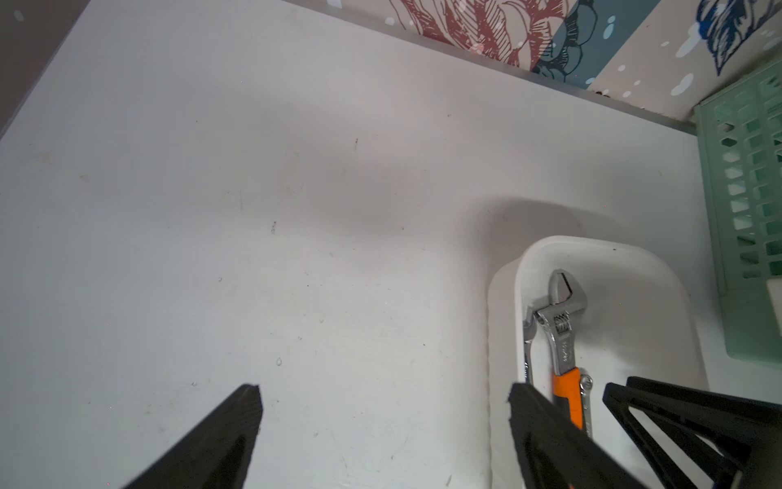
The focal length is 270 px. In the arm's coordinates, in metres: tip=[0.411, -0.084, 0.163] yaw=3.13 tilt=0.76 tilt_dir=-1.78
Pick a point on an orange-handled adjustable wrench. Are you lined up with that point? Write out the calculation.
Orange-handled adjustable wrench: at (560, 334)
Going straight down, the gripper lands at: (355, 350)
Error right in the image ~ 0.202 m
Error up in the image ~ 0.011 m
Image right, in the arm's axes = (cos(yaw), sin(yaw)) = (cos(3.13), sin(3.13)) = (-1.000, 0.012)
Image up, in the arm's axes = (-sin(yaw), cos(yaw)) = (-0.012, -1.000)
Move = error right * image right + error up * image up = 0.202 * (-1.000, 0.012) + 0.011 * (-0.012, -1.000) = (-0.202, -0.009) m
New position = tip + move = (0.411, -0.084) + (-0.202, -0.009) = (0.209, -0.093) m
Length of the move = sqrt((-0.202)**2 + (-0.009)**2) = 0.202 m
Lined up (within 0.02 m)? 0.202 >= 0.02, so no
